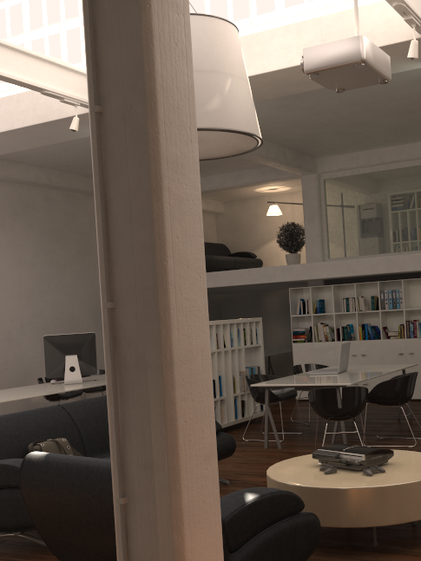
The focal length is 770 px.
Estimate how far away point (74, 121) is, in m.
10.410
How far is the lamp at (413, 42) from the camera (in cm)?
827.3
